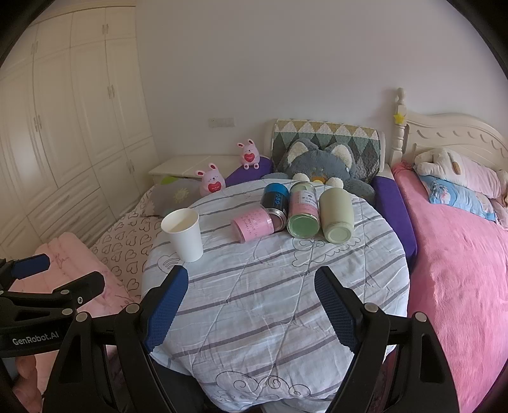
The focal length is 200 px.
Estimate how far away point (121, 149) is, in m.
1.551
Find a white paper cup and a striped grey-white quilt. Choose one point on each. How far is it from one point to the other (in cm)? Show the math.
White paper cup: at (180, 224), depth ~ 37.1 cm
Striped grey-white quilt: at (251, 330), depth ~ 25.0 cm
Gap in the image plane ~ 20.4 cm
Depth gap = 37.1 - 25.0 = 12.1 cm
Straight-line distance = sqrt(gap in the image plane**2 + depth gap**2) = sqrt(20.4**2 + 12.1**2) = 23.7 cm
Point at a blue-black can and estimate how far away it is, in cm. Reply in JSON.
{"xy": [276, 195], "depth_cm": 42.8}
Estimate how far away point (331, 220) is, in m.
0.353
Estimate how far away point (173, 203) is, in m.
1.218
